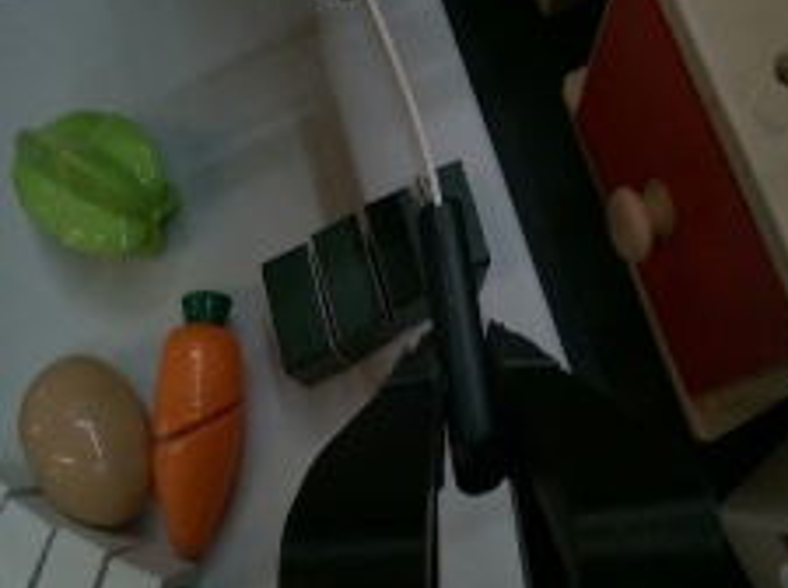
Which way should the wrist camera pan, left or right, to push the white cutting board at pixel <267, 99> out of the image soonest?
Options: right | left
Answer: right
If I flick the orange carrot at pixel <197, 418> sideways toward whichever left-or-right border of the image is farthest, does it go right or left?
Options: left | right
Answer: right
